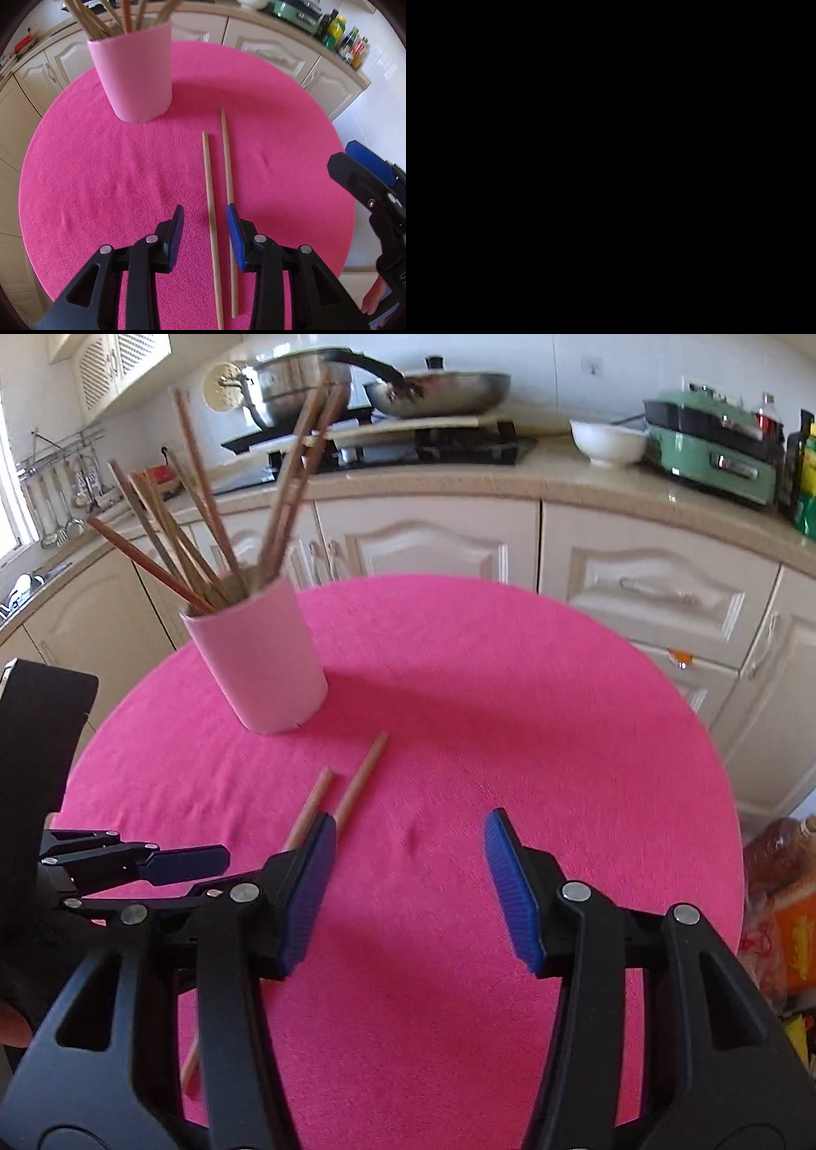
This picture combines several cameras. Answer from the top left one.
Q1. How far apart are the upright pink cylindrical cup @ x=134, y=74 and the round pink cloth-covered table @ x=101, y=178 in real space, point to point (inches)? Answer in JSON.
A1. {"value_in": 4.1}

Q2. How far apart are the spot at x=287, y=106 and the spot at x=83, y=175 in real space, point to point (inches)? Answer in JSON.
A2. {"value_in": 12.0}

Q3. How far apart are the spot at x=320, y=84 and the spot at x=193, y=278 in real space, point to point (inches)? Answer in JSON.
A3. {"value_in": 34.0}

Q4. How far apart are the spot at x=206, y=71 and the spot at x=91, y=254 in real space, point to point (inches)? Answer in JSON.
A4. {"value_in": 11.4}

